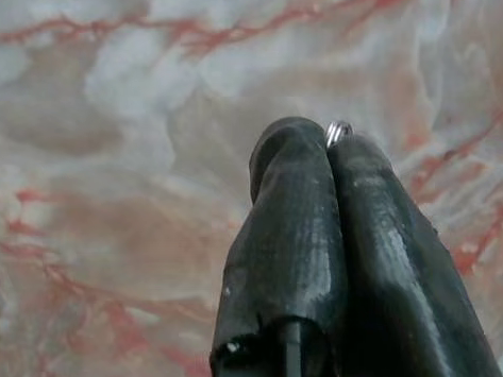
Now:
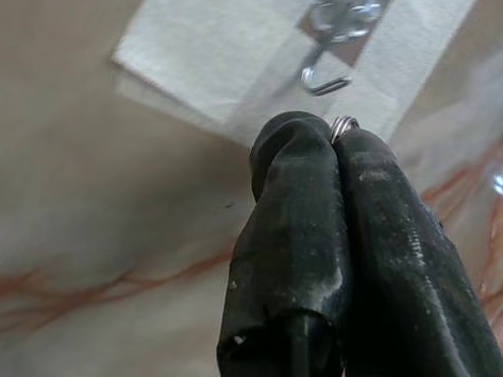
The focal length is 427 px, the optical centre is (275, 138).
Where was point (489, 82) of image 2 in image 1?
out of view
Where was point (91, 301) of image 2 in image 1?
[212, 42]
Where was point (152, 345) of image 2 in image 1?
[253, 80]
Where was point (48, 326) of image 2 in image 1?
[196, 57]
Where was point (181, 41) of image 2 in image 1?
out of view
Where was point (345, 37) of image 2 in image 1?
out of view
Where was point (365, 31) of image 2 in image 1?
out of view
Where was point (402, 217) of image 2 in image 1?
on the gripper
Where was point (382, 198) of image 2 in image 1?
on the gripper
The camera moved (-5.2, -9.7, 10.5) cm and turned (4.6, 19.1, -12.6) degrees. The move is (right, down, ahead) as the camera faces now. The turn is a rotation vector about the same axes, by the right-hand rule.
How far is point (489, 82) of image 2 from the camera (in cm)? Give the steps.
In image 1: out of view, so can't triangulate
Estimated depth: about 16.8 cm
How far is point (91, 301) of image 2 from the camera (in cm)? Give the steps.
In image 1: (212, 42)
Lens distortion: small
Without the rotation = (212, 42) rotated by (-4.6, -19.1, 12.6) degrees = (79, 41)
Parallax in y = 41 - 301 = -260 px
Pixels from centre = 41 - 138 = -97 px
Depth = (focal length * move down - pixels from centre * move ahead) / parallax = (427 * (-9.7) - (-97) * 10.5) / (-260) = (-4141.9 - (-1018.5)) / (-260) = -3123.4 / (-260) = 12.0 cm
